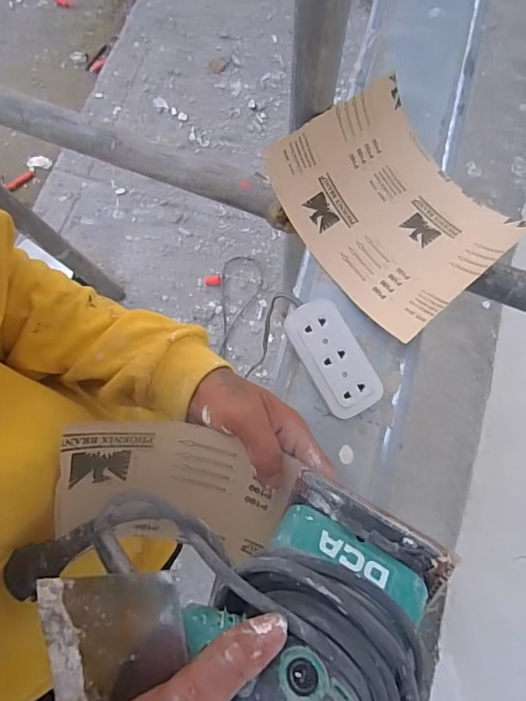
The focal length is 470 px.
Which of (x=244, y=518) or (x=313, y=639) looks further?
(x=244, y=518)

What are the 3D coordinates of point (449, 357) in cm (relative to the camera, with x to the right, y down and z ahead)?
(52.2, 1.7, 131.3)

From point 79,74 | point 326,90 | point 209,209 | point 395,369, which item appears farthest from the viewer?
point 79,74

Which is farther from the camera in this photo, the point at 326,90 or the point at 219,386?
the point at 326,90

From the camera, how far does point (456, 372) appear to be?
1.30m

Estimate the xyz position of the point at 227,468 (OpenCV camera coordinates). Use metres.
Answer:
(-0.025, 0.082, 0.350)

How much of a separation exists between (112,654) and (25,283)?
250 mm

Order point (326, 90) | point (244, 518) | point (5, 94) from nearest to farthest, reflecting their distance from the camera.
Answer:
point (244, 518) → point (326, 90) → point (5, 94)

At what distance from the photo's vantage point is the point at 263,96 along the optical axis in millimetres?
1271

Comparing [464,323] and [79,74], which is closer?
[464,323]

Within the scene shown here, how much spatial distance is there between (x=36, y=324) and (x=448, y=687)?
1.21 meters

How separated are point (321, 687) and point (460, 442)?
45.29 inches

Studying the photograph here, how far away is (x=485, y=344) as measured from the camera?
4.213 feet

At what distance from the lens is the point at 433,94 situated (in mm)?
513

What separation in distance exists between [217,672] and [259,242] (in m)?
1.14

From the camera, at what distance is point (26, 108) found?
0.56 metres

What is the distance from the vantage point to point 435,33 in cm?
52.6

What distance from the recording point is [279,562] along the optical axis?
268 millimetres

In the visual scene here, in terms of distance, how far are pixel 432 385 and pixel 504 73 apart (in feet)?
3.19

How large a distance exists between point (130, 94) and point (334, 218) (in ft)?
3.49

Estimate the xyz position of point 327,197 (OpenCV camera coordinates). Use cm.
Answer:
(7.0, -16.6, 49.1)

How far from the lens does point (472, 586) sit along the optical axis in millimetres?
1084

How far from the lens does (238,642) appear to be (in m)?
0.24
